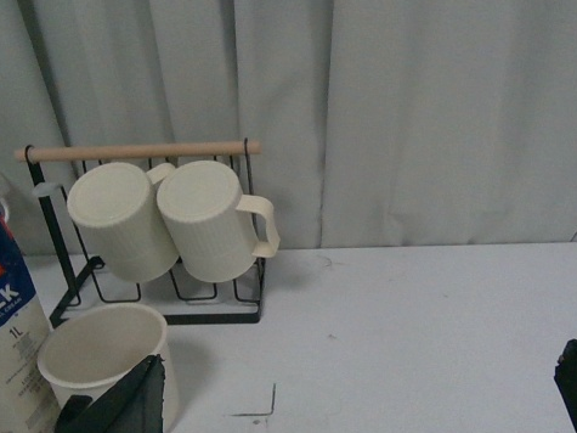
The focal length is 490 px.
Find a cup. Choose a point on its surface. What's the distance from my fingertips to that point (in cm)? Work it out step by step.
Where the fingertips would meet: pixel (339, 357), depth ≈ 10.0 cm
Cup: pixel (111, 203), depth ≈ 42.1 cm
Ahead = object depth - fingertip depth = 42.1 - 10.0 = 32.1 cm
Right of the fingertips ≈ -17.4 cm
Down from the fingertips ≈ -6.2 cm
Straight-line distance = √(ahead² + right² + down²) = √(32.1² + (-17.4)² + (-6.2)²) = 37.0 cm
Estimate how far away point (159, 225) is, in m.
0.445
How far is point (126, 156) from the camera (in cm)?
48.2
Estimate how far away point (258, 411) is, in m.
0.413
